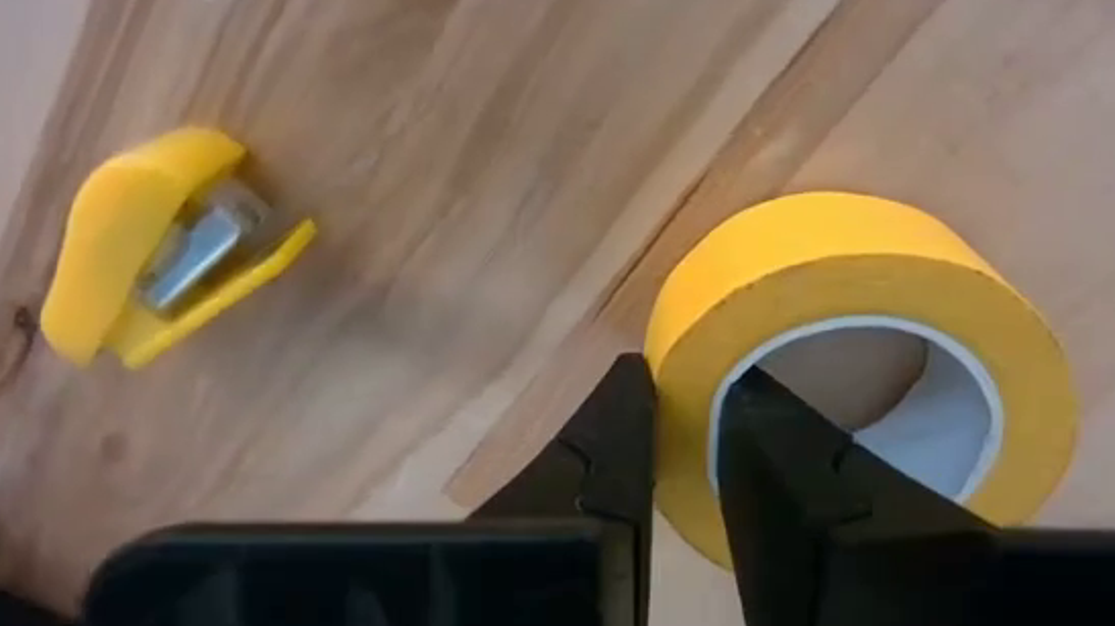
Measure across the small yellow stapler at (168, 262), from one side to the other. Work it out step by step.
Actual size ≈ 2.8 cm
Edges: (102, 163), (207, 320)
Size in pixels = √((207 − 102)² + (320 − 163)²) = 189 px
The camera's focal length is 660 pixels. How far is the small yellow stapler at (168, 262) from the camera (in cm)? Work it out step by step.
Distance from the camera = focal length × actual size ÷ size in pixels = 660 × 2.8 ÷ 189 = 9.8 cm
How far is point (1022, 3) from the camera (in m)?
0.106
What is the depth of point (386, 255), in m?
0.119
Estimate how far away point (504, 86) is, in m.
0.107
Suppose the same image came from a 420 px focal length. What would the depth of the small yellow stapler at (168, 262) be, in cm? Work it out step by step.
Distance from the camera = focal length × actual size ÷ size in pixels = 420 × 2.8 ÷ 189 = 6.2 cm
